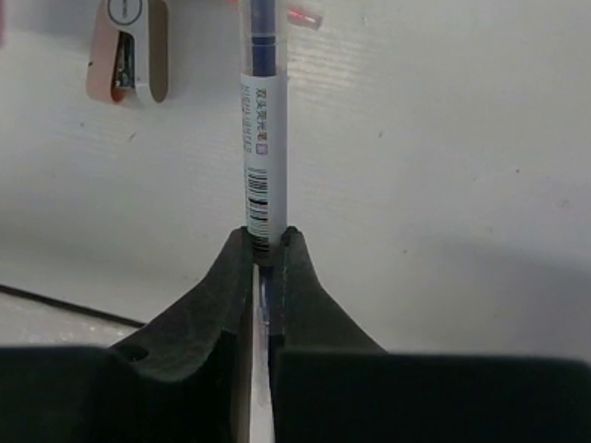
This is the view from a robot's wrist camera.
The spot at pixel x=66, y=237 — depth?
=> 36.4 centimetres
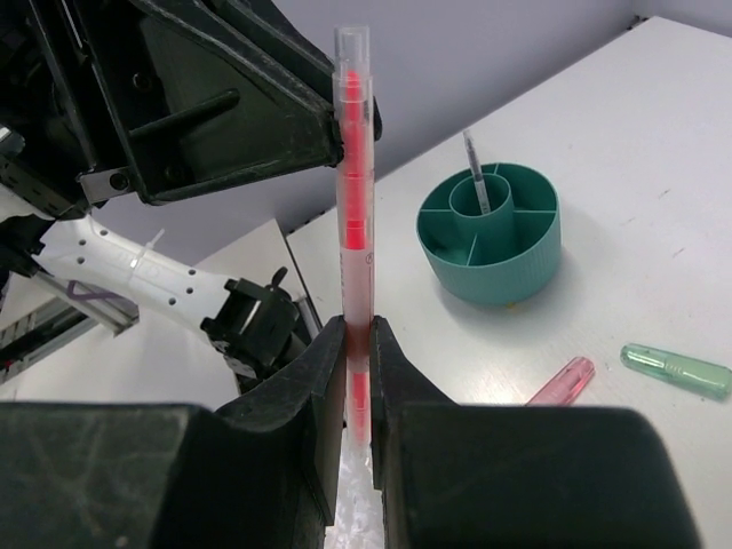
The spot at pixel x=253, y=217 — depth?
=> 74.3 centimetres
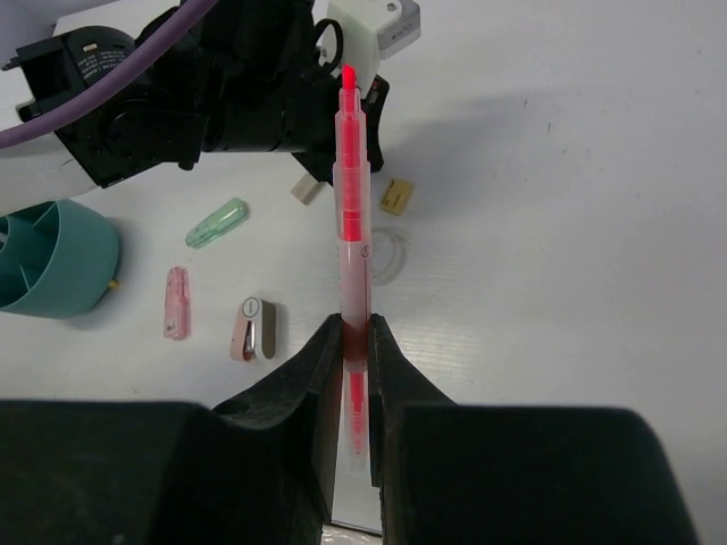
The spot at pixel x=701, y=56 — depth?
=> 38.4 centimetres
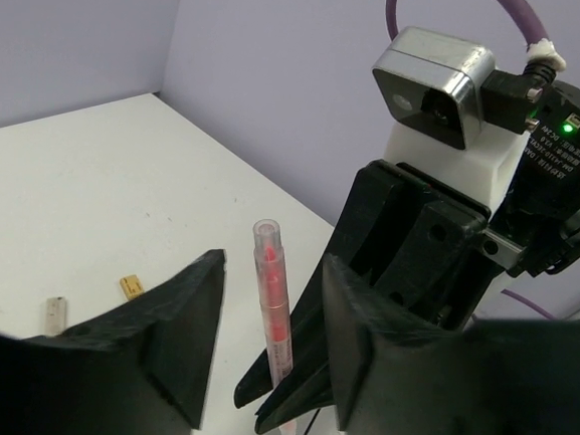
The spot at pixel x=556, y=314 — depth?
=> 74.0 centimetres
